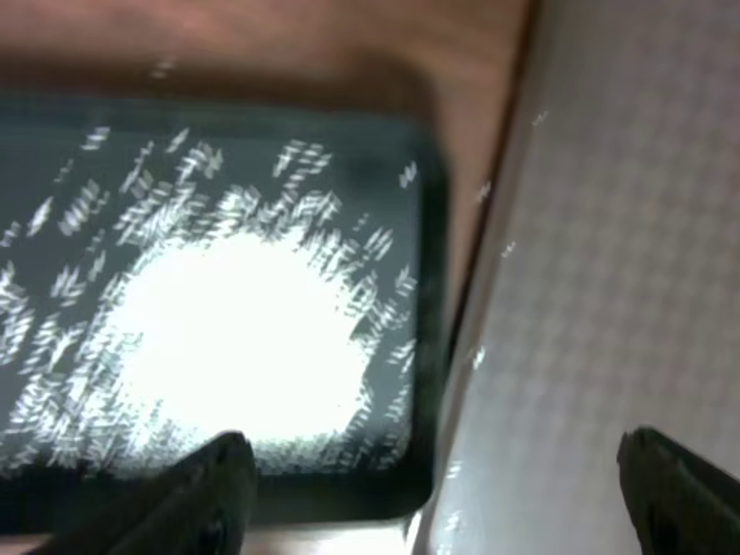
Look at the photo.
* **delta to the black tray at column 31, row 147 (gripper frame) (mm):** 179 to the left, 28 up, 152 forward
